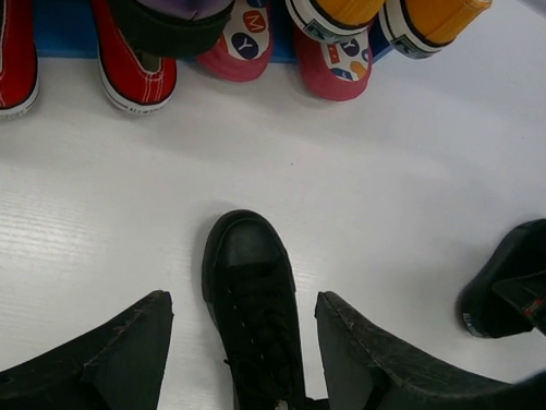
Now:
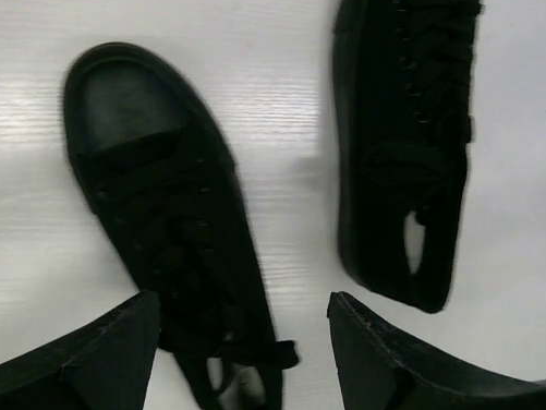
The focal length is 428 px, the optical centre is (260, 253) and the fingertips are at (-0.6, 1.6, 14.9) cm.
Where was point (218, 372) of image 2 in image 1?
out of view
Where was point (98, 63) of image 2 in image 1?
[242, 220]
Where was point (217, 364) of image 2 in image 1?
[284, 405]
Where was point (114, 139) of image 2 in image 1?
[241, 260]
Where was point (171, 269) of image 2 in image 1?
[263, 340]
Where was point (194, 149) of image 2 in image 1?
[280, 274]
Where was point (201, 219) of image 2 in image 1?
[281, 313]
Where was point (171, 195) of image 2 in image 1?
[268, 297]
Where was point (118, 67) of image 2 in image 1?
[251, 223]
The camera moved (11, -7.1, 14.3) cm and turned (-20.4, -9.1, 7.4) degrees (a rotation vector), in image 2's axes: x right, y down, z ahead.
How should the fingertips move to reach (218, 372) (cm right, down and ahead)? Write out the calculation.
In image 1: out of view, so can't triangulate
Depth ≈ 24.4 cm
Right of the camera = (x - centre x) × depth / focal length = (218 - 260) × 24.4 / 428 = -2.4 cm
Down from the camera = (y - centre y) × depth / focal length = (372 - 253) × 24.4 / 428 = 6.8 cm
From the fingertips = (right, down, depth) - fingertips = (-2.4, 6.8, 24.4) - (-0.6, 1.6, 14.9) = (-1.8, 5.2, 9.5) cm
Between the fingers? no
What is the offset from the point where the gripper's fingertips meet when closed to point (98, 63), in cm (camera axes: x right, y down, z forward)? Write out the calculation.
In image 1: (242, 220)
Lens distortion: small
Corrected for the turn = (242, 220) rotated by (20.4, 9.1, -7.4) degrees = (297, 53)
Disparity in x = 297 - 98 = 199 px
Pixels from centre = 297 - 260 = 37 px
Depth = (focal length × move right - pixels from centre × move ahead) / disparity = (428 × 11 - 37 × 14.3) / 199 = (4708 - 529.1) / 199 = 4178.9 / 199 = 21.0 cm
Right of the camera = (x - centre x) × depth / focal length = (98 - 260) × 21.0 / 428 = -7.9 cm
Down from the camera = (y - centre y) × depth / focal length = (63 - 253) × 21.0 / 428 = -9.3 cm
From the fingertips = (right, down, depth) - fingertips = (-7.9, -9.3, 21.0) - (-0.6, 1.6, 14.9) = (-7.3, -10.9, 6.1) cm
Between the fingers? no
